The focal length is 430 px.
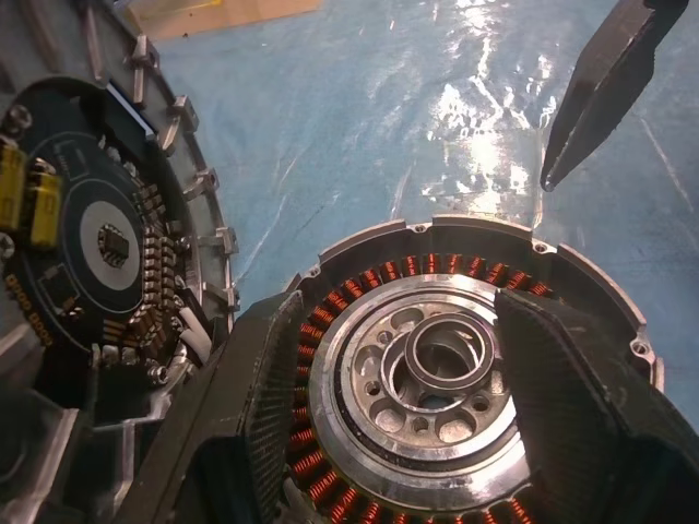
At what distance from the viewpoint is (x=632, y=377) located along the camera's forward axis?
0.216 ft

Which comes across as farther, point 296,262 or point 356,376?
point 296,262

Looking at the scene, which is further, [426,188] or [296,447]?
[426,188]

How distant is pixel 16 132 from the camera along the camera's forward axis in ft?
0.229

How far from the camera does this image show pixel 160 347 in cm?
8.7

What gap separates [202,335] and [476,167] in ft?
0.480

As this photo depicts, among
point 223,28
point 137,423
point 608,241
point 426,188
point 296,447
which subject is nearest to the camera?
point 137,423

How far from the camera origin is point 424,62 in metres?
0.282

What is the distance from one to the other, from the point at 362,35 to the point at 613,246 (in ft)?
0.913

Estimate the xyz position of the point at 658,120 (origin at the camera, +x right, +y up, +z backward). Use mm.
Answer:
(134, 63, -184)

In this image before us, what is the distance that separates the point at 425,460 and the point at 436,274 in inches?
2.00

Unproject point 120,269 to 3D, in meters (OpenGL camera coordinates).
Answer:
(-0.047, -0.001, -0.087)

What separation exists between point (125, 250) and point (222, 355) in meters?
0.031

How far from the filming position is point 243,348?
85mm

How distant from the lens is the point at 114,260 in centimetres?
8.6

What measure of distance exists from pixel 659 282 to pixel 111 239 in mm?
153

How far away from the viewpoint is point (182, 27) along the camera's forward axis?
0.513 m

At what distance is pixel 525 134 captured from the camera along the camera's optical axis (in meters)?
0.203

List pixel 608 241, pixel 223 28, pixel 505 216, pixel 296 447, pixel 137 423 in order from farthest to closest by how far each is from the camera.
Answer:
pixel 223 28
pixel 505 216
pixel 608 241
pixel 296 447
pixel 137 423

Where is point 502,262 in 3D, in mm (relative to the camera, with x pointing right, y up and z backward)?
(44, 1, -123)

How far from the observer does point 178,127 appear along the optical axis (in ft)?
0.383

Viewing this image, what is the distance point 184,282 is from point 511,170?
5.78 inches

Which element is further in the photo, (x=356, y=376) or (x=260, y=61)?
(x=260, y=61)
